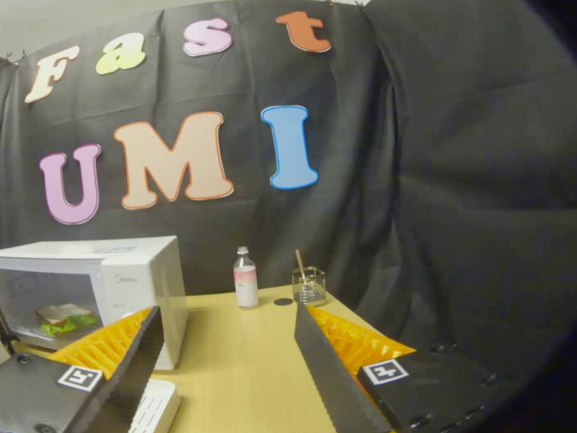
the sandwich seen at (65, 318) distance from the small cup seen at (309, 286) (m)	0.563
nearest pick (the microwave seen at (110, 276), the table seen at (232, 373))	microwave
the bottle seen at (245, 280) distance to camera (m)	0.666
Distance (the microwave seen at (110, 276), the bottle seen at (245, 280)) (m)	0.401
